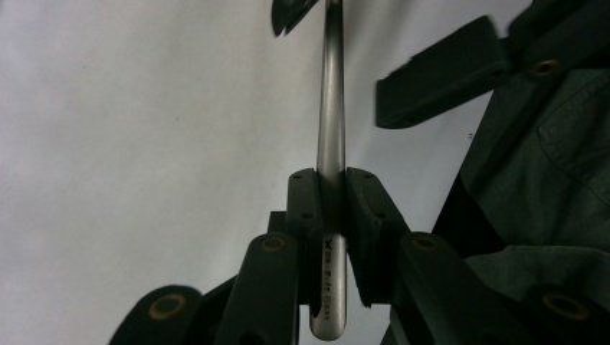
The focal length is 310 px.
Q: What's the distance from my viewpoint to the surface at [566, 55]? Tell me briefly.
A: About 8.4 centimetres from the camera.
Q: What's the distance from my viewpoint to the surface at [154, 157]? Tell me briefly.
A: About 15.1 centimetres from the camera.
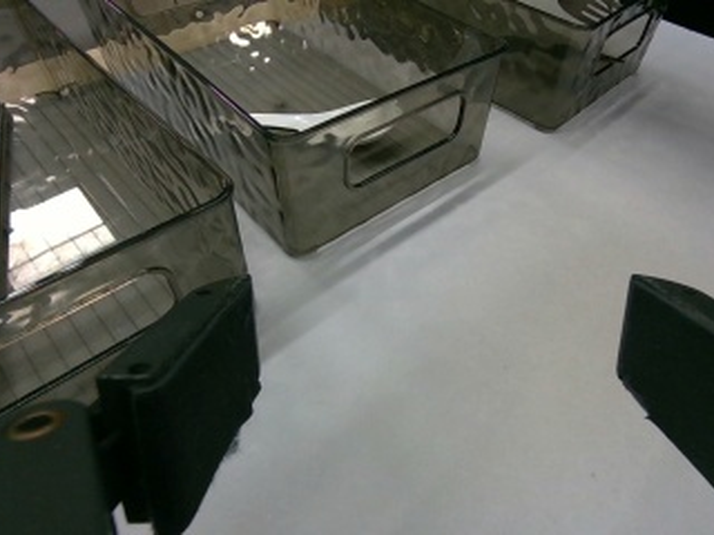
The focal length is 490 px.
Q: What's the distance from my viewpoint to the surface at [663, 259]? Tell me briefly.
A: About 26.0 centimetres from the camera.
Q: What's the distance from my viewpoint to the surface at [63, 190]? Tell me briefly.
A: About 29.5 centimetres from the camera.
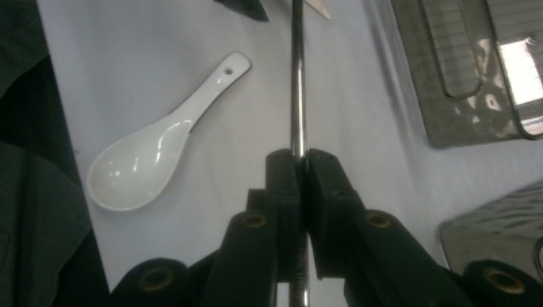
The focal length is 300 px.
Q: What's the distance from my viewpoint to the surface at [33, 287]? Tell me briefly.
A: About 23.4 centimetres from the camera.
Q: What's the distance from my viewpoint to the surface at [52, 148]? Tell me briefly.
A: About 24.7 centimetres from the camera.
